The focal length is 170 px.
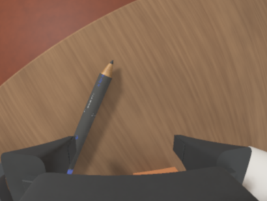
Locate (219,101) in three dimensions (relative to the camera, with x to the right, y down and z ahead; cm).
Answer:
(10.1, 0.1, 18.4)

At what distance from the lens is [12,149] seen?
0.152 m

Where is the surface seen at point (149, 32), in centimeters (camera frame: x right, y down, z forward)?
(1.7, -6.6, 15.9)

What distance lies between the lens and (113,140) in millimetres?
169

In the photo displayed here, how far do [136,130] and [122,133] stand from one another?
0.046 ft

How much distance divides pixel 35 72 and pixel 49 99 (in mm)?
30

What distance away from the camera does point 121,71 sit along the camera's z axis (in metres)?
0.160

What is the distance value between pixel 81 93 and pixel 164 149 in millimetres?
105

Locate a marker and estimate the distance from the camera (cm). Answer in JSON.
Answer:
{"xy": [90, 110], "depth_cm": 14.9}

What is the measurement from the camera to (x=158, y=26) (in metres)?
0.160

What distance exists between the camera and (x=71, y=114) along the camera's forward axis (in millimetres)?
158

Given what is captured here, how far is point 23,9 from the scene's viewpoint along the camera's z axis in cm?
71.5

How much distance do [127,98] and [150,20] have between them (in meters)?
0.081

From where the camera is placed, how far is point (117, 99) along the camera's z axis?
164 millimetres

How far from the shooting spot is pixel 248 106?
194mm
